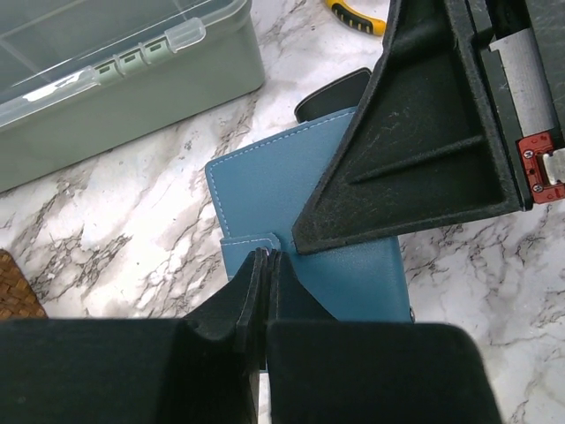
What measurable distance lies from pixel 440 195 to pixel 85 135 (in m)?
0.317

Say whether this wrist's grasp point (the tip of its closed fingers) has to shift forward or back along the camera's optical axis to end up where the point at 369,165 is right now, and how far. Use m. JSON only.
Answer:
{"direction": "back", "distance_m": 0.019}

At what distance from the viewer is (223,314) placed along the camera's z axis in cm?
8.1

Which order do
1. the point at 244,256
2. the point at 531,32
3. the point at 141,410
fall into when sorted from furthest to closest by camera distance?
the point at 244,256 → the point at 531,32 → the point at 141,410

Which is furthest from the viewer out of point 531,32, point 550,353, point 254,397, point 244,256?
point 550,353

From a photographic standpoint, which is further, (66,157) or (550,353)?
(66,157)

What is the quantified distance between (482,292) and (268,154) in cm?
20.7

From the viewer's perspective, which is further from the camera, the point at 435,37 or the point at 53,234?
the point at 53,234

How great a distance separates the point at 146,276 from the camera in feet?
1.040

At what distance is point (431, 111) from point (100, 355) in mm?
121

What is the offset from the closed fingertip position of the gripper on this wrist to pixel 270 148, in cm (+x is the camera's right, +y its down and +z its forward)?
(0.0, -4.8, 0.2)

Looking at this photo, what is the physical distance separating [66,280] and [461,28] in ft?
1.218

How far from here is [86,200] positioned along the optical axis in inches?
13.88

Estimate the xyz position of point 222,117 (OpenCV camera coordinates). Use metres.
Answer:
(-0.063, -0.099, 0.344)

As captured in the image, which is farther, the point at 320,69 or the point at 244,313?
the point at 320,69

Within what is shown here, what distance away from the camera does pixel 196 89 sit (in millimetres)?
304

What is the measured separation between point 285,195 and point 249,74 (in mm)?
203

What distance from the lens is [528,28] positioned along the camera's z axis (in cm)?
9.3

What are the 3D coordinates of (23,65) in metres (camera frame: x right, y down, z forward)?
(-0.178, -0.102, 0.232)

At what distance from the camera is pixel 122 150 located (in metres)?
0.359

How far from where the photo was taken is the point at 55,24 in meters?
0.215

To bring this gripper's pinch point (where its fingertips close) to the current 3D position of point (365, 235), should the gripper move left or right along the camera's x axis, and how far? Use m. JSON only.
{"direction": "right", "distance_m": 0.037}

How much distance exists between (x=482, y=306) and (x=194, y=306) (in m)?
0.231

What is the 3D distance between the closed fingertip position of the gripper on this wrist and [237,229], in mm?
24

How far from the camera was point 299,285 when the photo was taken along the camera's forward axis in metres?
0.102

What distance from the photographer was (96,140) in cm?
33.2

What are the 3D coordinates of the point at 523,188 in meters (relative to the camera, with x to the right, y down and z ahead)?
(0.069, -0.008, 0.099)
